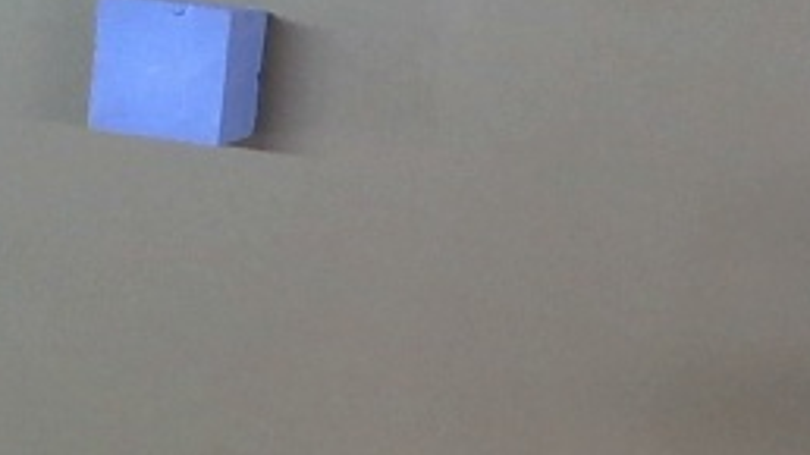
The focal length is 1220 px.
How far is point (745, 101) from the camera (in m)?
0.584
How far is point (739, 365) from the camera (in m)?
0.610
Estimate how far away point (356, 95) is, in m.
0.586
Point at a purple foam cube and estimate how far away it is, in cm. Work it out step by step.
Pixel: (174, 61)
Endpoints: (167, 140), (183, 0)
Size in the image = √((183 − 167)² + (140 − 0)²) = 141 px
True size ≈ 6.1 cm
Depth = focal length × true size / size in the image = 1220 × 6.1 / 141 = 52.8 cm
